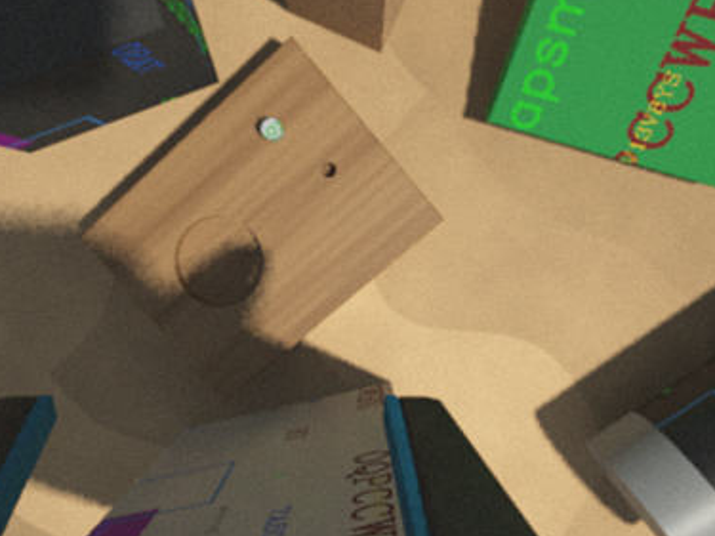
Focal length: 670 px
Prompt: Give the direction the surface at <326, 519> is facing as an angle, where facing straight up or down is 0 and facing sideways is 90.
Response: 90°

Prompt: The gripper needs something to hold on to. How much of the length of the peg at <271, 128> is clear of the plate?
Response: 0.6 cm

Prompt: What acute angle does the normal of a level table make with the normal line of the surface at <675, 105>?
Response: 22°

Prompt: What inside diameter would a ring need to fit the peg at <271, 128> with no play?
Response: 0.5 cm

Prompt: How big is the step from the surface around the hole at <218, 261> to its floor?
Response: 0.5 cm

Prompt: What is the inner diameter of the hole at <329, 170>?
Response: 0.4 cm

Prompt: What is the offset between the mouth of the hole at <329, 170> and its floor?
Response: 0.5 cm

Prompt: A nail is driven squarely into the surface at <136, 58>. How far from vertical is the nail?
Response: 90°

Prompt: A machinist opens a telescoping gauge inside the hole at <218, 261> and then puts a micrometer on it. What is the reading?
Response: 2.6 cm

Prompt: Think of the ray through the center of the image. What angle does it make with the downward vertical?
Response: 3°

